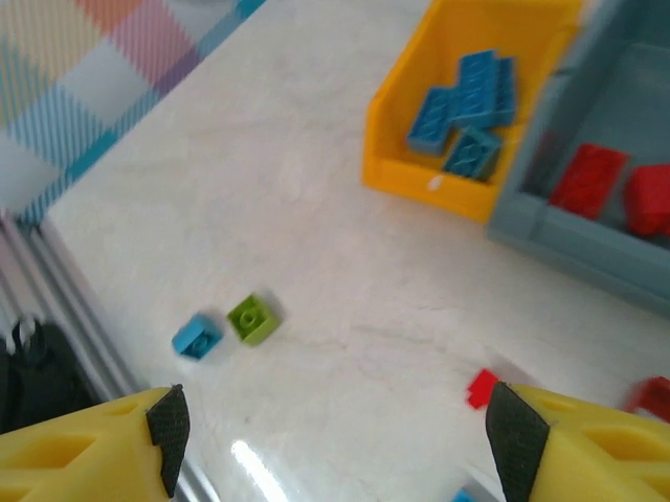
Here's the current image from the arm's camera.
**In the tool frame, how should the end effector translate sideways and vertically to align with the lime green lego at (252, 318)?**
Left: 2.7 in, then down: 5.3 in

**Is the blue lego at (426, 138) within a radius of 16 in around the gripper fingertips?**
Yes

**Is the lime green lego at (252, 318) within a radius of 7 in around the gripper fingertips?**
No

